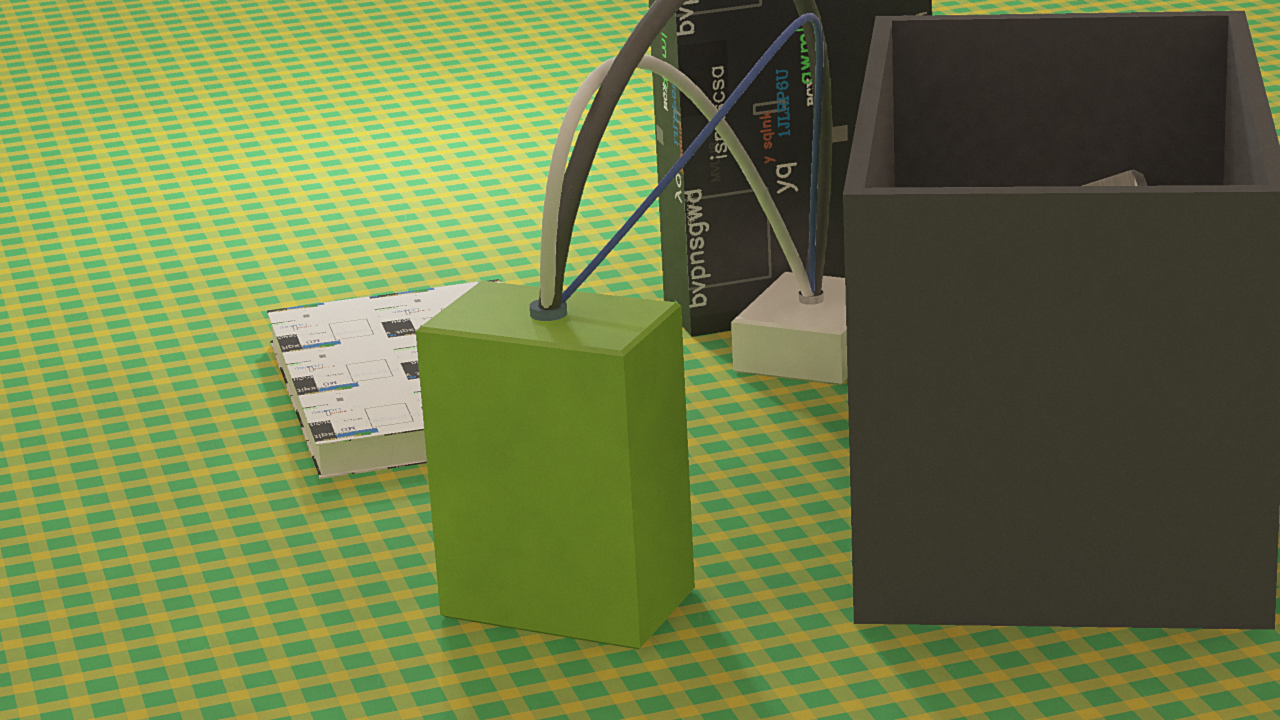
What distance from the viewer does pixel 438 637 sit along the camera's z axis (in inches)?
54.13

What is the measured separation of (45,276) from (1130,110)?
74.9 cm

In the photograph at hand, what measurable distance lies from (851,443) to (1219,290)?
18.5 centimetres

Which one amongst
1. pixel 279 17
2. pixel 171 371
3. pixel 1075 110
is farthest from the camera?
pixel 279 17

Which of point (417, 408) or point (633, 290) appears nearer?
point (417, 408)

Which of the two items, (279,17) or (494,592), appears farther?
(279,17)

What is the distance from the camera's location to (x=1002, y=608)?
4.438ft

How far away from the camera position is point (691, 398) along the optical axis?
1.633 meters

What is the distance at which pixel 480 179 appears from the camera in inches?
79.64

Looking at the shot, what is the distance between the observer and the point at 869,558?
1.351 m

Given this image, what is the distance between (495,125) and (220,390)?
1.704 feet

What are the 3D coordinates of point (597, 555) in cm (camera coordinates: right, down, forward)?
(-2.0, 9.3, 134.0)

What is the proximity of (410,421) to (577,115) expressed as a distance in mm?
334

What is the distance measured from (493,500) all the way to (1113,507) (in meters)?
0.294

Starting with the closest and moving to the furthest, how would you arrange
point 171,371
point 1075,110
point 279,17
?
point 1075,110 → point 171,371 → point 279,17

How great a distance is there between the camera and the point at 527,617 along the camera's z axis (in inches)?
53.97

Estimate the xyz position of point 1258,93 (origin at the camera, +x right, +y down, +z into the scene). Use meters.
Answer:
(0.305, -0.132, 1.391)

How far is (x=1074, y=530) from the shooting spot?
52.45 inches

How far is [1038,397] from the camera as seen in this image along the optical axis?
130.9cm

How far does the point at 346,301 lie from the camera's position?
68.86 inches

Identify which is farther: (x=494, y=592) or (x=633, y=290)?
(x=633, y=290)

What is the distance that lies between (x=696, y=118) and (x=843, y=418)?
20.8 centimetres

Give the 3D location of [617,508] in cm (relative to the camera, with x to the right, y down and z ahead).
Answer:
(-1.1, 7.0, 132.5)
